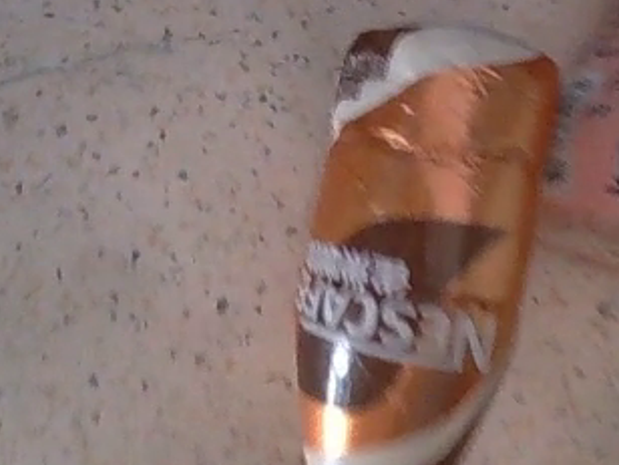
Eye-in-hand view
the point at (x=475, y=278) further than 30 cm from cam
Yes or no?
No
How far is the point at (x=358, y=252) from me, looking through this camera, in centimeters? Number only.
17.6
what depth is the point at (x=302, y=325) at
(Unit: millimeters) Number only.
188
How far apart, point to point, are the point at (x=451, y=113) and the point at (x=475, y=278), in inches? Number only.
1.5
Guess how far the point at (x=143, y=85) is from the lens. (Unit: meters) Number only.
0.232
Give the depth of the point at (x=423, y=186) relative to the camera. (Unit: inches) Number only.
6.7
